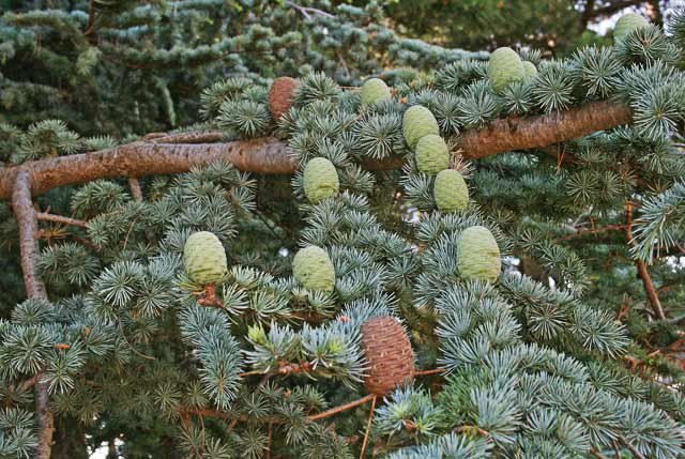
[INFO] the brown cone near column 386, row 354 span across: 4.8 cm
[INFO] the green cone near column 478, row 255 width (real): 4.8 cm
[INFO] real length of the brown cone near column 386, row 354: 7.6 cm
[INFO] the green cone near column 478, row 255 distance to camera: 104.1 cm
[INFO] the green cone near column 478, row 255 distance from the brown cone near column 386, row 354: 16.8 cm
